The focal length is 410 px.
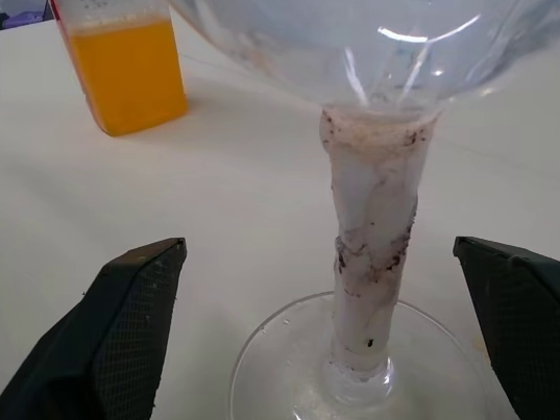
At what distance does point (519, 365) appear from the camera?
0.246 feet

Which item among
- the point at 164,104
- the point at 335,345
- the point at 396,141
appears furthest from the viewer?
the point at 164,104

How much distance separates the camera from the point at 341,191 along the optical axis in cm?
7.1

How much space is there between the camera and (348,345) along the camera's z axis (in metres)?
0.09

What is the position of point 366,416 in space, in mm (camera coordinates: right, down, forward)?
(23, 54, 106)

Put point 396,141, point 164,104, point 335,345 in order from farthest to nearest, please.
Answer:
point 164,104, point 335,345, point 396,141

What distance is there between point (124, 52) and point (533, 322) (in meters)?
0.25

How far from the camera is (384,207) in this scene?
0.230ft

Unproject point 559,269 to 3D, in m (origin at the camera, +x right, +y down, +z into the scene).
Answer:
(0.050, 0.011, 0.072)

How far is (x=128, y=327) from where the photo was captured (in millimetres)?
67

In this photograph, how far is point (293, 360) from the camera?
120 mm

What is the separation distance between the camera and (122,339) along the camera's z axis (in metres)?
0.07

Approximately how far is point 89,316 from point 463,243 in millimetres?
81

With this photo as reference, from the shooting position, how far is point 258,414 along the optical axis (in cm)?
10.8

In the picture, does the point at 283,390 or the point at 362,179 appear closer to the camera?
the point at 362,179

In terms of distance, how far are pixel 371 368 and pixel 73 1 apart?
0.24 m

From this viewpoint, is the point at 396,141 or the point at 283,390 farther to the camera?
the point at 283,390

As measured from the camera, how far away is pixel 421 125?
64 mm

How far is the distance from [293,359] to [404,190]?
0.235 ft

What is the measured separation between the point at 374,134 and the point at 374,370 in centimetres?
6.7

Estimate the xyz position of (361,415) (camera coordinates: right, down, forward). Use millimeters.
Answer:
(21, 54, 107)

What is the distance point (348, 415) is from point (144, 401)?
5.8 cm
